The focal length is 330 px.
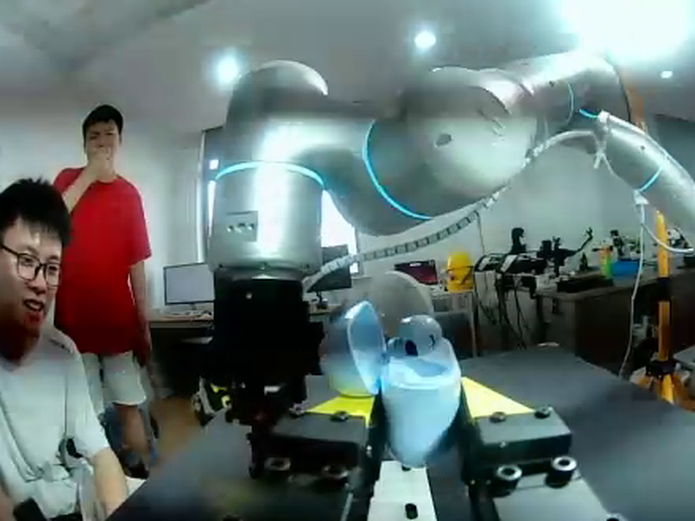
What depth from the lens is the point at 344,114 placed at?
25.0cm

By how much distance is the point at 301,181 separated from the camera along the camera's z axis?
24.9 cm

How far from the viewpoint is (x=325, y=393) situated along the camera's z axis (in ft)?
1.964

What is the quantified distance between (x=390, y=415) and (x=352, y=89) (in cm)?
286.6

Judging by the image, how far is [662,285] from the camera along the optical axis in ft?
2.117

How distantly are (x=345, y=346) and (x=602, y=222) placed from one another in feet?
10.491

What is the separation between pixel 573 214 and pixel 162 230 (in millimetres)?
3741

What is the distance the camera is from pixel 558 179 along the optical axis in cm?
244.1

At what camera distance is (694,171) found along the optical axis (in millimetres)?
2062

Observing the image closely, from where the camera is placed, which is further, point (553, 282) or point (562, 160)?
point (562, 160)

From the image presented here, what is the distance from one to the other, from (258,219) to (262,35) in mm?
2173

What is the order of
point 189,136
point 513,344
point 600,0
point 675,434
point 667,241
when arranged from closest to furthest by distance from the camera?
point 675,434
point 667,241
point 600,0
point 513,344
point 189,136

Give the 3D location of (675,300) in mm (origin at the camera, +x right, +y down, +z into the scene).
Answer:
(1790, 240, 1169)

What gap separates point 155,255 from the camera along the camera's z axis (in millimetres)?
2659

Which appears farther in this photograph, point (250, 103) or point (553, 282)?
point (553, 282)

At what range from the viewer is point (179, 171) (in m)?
3.010

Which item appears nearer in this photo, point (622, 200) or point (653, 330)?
point (653, 330)

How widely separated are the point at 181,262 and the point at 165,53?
1.877 metres

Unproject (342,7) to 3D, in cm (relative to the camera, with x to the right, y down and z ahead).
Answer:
(-11.8, -150.5, 158.5)

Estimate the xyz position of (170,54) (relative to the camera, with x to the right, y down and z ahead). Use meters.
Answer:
(-1.325, -1.375, 1.757)

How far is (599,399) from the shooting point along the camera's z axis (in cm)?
33.5

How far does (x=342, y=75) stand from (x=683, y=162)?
3.702 metres

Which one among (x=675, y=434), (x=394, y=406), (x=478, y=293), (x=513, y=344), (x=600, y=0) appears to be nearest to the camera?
(x=394, y=406)
